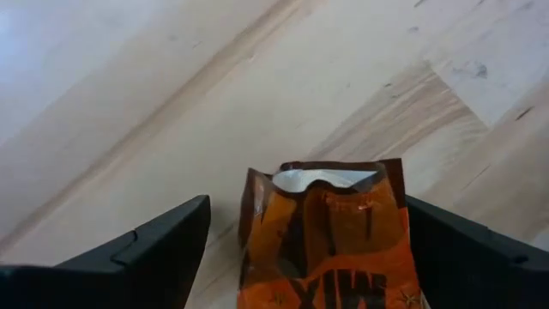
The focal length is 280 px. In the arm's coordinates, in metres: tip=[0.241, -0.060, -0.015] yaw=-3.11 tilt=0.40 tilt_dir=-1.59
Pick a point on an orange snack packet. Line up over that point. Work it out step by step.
Orange snack packet: at (330, 240)
Where the gripper would land: (302, 205)
Offset right in the image ≈ 0.005 m
Offset up in the image ≈ -0.006 m
Image right, in the arm's axes = (cos(yaw), sin(yaw)) = (cos(-3.11), sin(-3.11)) = (-1.000, -0.032)
Image up, in the arm's axes = (-sin(yaw), cos(yaw)) = (0.032, -1.000)
Move = offset right × image right + offset up × image up = 0.005 × (-1.000, -0.032) + (-0.006) × (0.032, -1.000) = (-0.005, 0.006) m
New position = tip + move = (0.241, -0.060) + (-0.005, 0.006) = (0.236, -0.054) m
Distance to move = √((-0.005)² + 0.006²) = 0.008 m
Already lined up (within 0.02 m)? 0.008 < 0.02, so yes
